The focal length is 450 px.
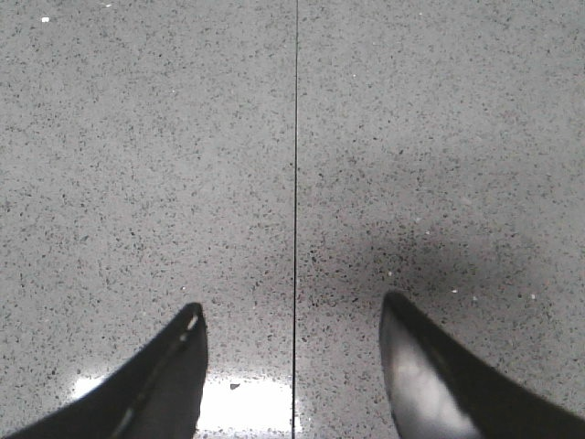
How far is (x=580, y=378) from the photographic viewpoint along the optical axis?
0.987 feet

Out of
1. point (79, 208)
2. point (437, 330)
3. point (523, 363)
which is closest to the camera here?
point (437, 330)

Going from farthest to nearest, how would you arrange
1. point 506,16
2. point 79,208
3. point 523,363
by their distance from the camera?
1. point 506,16
2. point 79,208
3. point 523,363

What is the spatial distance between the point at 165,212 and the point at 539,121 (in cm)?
28.7

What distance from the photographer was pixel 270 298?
31.9cm

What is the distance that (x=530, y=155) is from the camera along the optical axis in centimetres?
33.4

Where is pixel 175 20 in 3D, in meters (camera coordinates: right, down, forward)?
(-0.093, -0.153, 0.368)

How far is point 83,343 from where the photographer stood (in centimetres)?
31.6

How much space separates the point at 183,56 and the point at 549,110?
285 mm

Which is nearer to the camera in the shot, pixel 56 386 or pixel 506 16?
pixel 56 386

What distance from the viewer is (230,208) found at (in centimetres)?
33.3

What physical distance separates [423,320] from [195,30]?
1.094ft

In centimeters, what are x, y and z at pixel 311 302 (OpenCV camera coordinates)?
(1.5, 6.6, 31.7)

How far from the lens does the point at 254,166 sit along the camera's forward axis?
340 millimetres

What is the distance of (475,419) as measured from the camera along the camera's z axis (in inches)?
2.50

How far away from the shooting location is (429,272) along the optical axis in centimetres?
31.9

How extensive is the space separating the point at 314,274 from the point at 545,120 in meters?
0.21

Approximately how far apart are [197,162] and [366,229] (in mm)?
136

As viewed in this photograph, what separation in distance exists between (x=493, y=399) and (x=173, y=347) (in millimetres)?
57

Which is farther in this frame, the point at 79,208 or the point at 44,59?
the point at 44,59

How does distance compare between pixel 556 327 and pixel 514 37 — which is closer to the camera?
pixel 556 327

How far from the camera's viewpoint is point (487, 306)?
1.025ft

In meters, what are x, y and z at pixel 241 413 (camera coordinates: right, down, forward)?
(-0.032, 0.137, 0.304)
